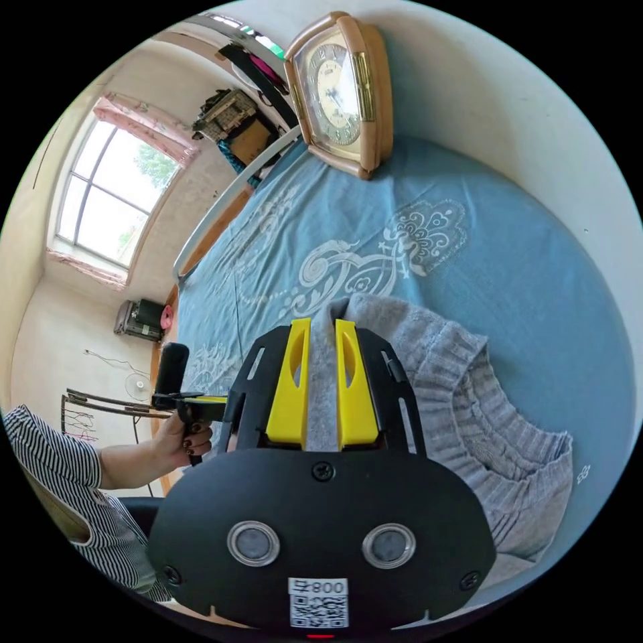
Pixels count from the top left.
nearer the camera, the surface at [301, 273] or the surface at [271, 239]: The surface at [301, 273]
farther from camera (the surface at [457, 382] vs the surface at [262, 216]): The surface at [262, 216]
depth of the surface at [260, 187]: 64.2 cm
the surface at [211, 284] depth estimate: 63.3 cm
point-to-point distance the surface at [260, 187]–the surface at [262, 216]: 23.7 cm
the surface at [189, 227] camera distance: 248.1 cm
